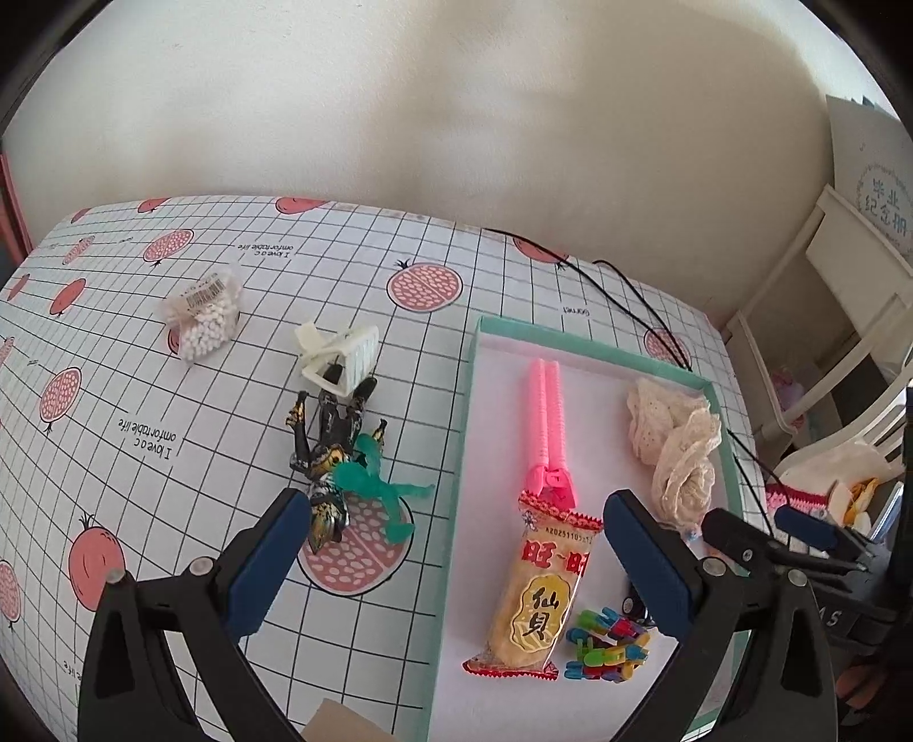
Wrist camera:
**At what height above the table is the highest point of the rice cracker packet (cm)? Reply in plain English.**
It reaches 3.8 cm.

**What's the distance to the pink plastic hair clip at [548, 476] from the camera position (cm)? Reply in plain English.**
The camera is 19.4 cm from the pink plastic hair clip at [548, 476].

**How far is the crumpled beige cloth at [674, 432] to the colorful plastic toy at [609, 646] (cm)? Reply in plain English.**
approx 14.6 cm

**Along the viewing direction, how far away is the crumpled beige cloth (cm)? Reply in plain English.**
It's roughly 20.7 cm from the lens.

